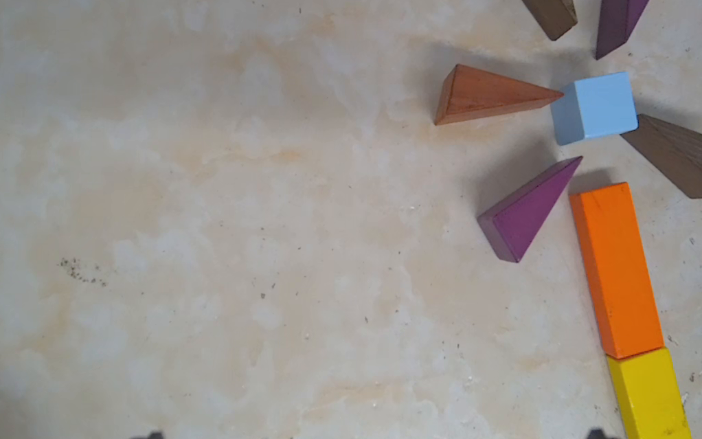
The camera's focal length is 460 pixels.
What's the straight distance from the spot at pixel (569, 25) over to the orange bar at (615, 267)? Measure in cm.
roughly 12.6 cm

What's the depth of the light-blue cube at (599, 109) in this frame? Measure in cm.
roughly 23.5 cm

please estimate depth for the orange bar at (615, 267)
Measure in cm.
roughly 25.3 cm

